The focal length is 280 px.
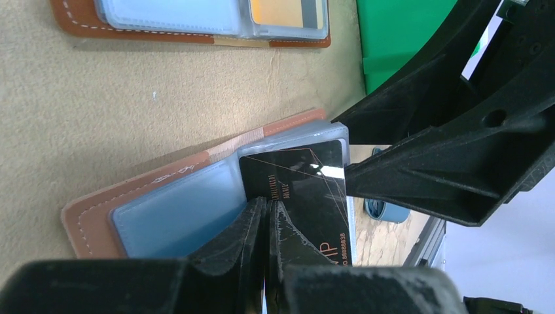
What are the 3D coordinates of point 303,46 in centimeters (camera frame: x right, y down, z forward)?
(1.4, -7.3, 18.1)

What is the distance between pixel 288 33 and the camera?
0.488 ft

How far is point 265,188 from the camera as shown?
0.148m

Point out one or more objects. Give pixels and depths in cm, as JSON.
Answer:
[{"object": "black credit card", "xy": [307, 190], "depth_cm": 14.7}, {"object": "light blue card", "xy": [177, 212], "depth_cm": 12.0}]

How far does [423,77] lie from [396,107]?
0.023 m

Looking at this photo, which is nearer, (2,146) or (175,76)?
(2,146)

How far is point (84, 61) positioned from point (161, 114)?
32 mm

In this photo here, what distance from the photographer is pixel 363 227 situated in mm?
295

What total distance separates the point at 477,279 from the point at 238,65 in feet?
2.506

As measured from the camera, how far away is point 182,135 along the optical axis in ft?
0.408

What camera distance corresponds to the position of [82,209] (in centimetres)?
9.7

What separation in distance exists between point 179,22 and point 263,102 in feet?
0.215

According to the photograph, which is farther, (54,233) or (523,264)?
(523,264)

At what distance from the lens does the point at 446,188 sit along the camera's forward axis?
152mm

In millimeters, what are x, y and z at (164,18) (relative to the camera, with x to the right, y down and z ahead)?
(-43, -51, 102)

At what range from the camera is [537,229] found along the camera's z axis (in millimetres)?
548

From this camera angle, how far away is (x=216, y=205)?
136mm

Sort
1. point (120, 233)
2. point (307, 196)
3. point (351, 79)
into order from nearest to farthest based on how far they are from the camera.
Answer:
point (120, 233) → point (307, 196) → point (351, 79)
